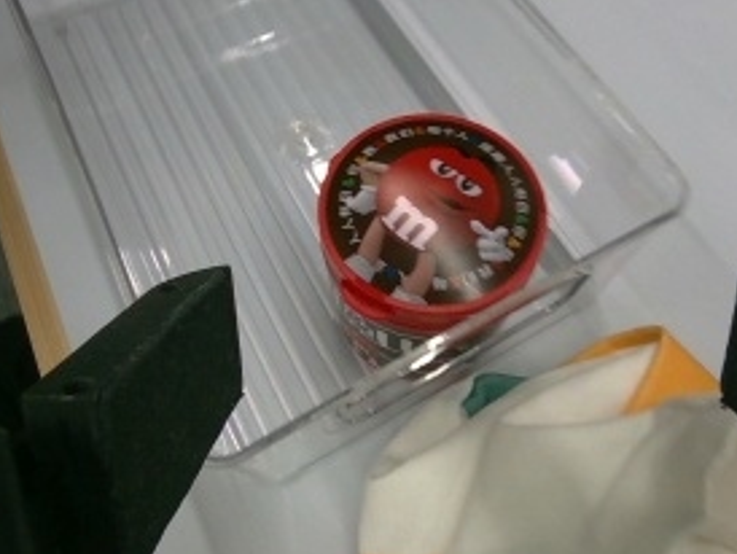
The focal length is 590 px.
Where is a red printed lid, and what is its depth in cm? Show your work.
Location: (431, 200)
Edge pixels: (333, 265), (530, 167)
Apparent size = √((530 - 333)² + (265 - 167)²) = 220 px
Physical size ≈ 6.4 cm
Depth = focal length × physical size / apparent size = 590 × 6.4 / 220 = 17.2 cm
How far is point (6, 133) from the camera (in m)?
0.258
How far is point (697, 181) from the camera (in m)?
0.270
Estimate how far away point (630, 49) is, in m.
0.305
